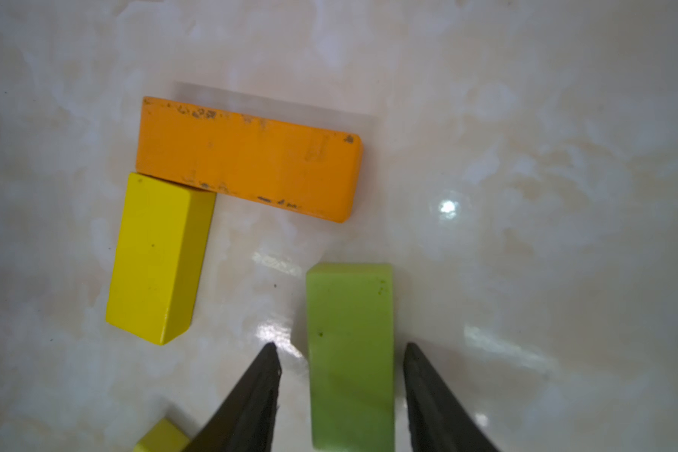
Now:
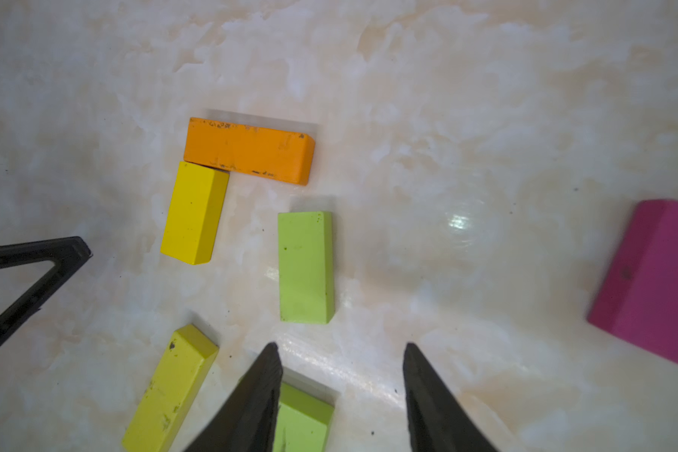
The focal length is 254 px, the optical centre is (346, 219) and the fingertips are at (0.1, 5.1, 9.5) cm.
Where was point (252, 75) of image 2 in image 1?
[251, 25]
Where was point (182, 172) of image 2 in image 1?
[135, 191]
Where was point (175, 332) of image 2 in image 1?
[139, 442]
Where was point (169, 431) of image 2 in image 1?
out of view
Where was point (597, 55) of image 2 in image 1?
out of view
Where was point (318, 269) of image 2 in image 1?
[380, 374]
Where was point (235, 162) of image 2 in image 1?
[227, 180]
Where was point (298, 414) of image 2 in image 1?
out of view
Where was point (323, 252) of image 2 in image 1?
[390, 344]
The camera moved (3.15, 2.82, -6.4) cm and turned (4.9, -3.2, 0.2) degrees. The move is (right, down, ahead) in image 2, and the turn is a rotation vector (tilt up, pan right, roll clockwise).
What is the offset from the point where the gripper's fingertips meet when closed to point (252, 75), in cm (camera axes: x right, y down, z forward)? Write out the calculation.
Match in image 1: (251, 25)
Lens distortion: small
Corrected for the turn = (251, 25) rotated by (-4.9, 3.2, -0.2) degrees = (271, 61)
Parallax in x = 271 - 252 = 19 px
Pixels from centre = 271 - 346 = -75 px
Depth = (focal length × move right - pixels from centre × move ahead) / parallax = (254 × 3.15 - (-75) × (-6.4)) / 19 = (800.1 - 480) / 19 = 320.1 / 19 = 16.8 cm
Right of the camera ≈ -6.2 cm
Down from the camera ≈ -8.9 cm
From the fingertips = (right, down, depth) - fingertips = (-6.2, -8.9, 16.8) - (0.1, 5.1, 9.5) = (-6.3, -14.0, 7.3) cm
Between the fingers? no
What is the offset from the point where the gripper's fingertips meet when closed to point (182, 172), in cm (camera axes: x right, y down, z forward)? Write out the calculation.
Match in image 1: (135, 191)
Lens distortion: small
Corrected for the turn = (135, 191) rotated by (-4.9, 3.2, -0.2) degrees = (159, 214)
Parallax in y = 214 - 172 = 42 px
Pixels from centre = 214 - 219 = -5 px
Depth = (focal length × move down - pixels from centre × move ahead) / parallax = (254 × 2.82 - (-5) × (-6.4)) / 42 = (716.28 - 32) / 42 = 684.28 / 42 = 16.3 cm
Right of the camera ≈ -10.5 cm
Down from the camera ≈ -2.8 cm
From the fingertips = (right, down, depth) - fingertips = (-10.5, -2.8, 16.3) - (0.1, 5.1, 9.5) = (-10.6, -7.9, 6.8) cm
Between the fingers? no
